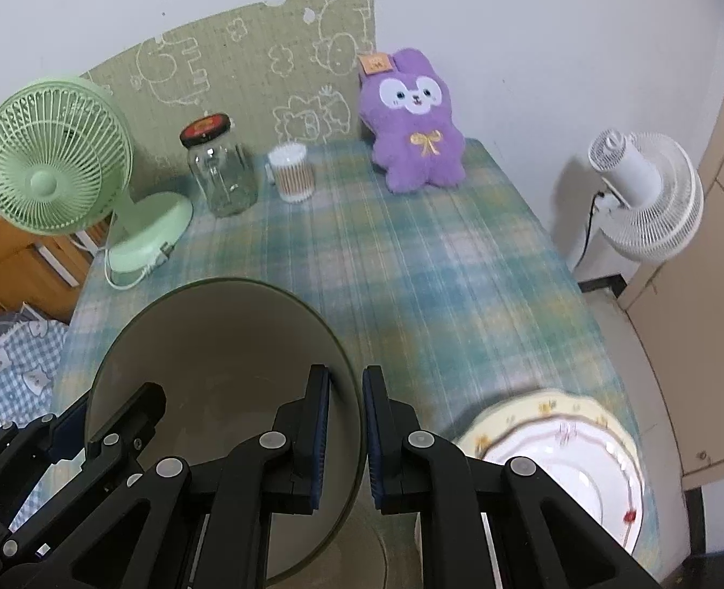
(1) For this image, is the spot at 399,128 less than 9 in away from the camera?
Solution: No
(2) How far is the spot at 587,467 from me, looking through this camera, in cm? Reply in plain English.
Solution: From the viewpoint of this photo, the spot at 587,467 is 20.5 cm away.
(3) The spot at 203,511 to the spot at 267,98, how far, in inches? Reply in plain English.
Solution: Taking depth into account, the spot at 203,511 and the spot at 267,98 are 21.3 in apart.
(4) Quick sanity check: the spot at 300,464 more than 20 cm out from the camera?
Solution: No
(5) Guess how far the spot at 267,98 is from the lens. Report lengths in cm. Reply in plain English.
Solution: In this image, the depth of the spot at 267,98 is roughly 44.5 cm.
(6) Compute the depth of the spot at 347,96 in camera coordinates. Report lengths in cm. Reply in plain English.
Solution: The depth of the spot at 347,96 is 46.7 cm.
